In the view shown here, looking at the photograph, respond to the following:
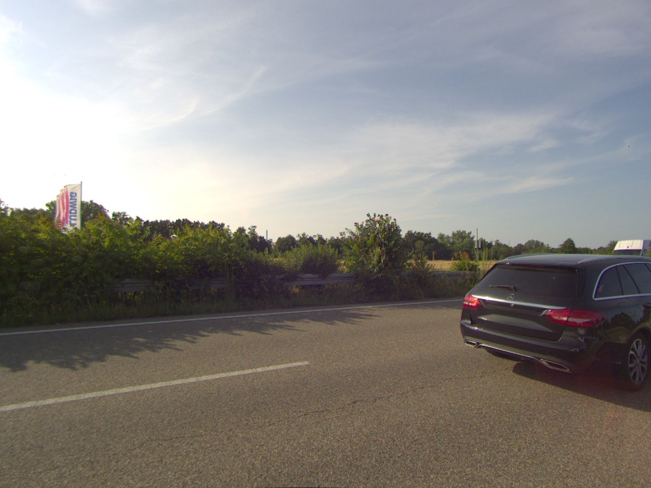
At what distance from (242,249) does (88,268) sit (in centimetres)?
363

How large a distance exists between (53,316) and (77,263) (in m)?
1.20

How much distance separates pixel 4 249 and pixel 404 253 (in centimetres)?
1107

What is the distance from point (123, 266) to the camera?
8.87 meters

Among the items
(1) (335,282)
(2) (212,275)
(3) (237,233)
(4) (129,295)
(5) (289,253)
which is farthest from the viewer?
(1) (335,282)

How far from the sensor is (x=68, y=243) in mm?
8430

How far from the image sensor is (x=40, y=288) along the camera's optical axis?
7.69 m

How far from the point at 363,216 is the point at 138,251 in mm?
7009

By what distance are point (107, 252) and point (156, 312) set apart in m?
1.64

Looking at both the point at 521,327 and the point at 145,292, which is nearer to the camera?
the point at 521,327

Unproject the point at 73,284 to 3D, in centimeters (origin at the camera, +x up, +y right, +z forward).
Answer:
(-81, -518, 798)

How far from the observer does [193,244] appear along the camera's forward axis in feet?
31.6

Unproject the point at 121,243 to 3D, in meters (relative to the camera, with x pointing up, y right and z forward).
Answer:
(0.01, -4.67, 8.91)

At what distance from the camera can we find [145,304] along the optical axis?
8327 millimetres

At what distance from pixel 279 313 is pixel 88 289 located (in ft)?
13.5

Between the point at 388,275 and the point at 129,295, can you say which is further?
the point at 388,275

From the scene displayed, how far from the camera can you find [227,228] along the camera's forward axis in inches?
413

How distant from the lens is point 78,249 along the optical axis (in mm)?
8121

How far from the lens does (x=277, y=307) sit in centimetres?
929

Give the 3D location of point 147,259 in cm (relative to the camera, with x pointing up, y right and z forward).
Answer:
(-35, -412, 908)

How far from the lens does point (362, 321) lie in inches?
310

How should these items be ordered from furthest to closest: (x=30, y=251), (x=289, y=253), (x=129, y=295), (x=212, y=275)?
(x=289, y=253), (x=212, y=275), (x=129, y=295), (x=30, y=251)

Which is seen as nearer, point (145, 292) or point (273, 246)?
point (145, 292)
